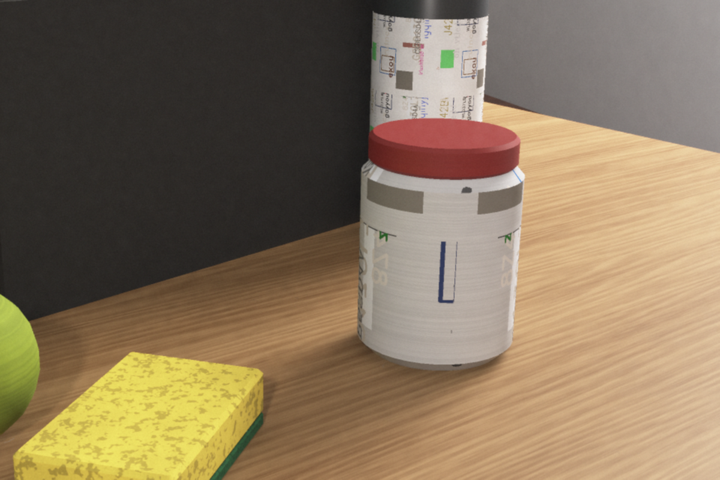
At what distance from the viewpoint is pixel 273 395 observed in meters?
0.52

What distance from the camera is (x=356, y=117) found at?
76.3 centimetres

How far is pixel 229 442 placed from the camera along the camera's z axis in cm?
44.9

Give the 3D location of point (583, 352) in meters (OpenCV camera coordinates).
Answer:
(0.117, 0.059, 0.577)

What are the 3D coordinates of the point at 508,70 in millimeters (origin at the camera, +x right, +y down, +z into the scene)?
(727, -830, 5407)

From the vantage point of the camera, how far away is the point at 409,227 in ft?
1.73

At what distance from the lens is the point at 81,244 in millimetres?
614

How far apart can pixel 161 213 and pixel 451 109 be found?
0.653 feet

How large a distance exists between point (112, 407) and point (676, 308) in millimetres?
346

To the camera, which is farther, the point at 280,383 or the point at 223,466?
the point at 280,383

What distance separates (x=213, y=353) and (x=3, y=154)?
0.15 metres

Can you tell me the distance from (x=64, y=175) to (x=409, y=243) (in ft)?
0.65

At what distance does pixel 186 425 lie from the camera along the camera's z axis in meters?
0.43

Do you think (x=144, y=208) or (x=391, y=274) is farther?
(x=144, y=208)

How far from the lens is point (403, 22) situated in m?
0.70

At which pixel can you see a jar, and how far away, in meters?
[439, 242], 0.525 meters

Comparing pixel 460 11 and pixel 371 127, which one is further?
pixel 371 127

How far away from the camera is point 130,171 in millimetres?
628
